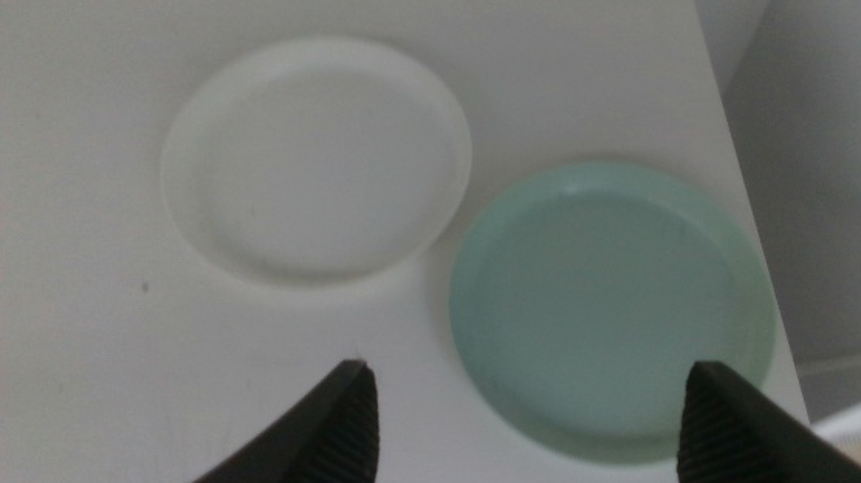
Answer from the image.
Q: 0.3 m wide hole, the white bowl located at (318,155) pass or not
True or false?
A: True.
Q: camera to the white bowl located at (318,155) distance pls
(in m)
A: 0.456 m.
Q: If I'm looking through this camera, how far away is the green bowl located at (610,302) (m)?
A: 0.417 m.
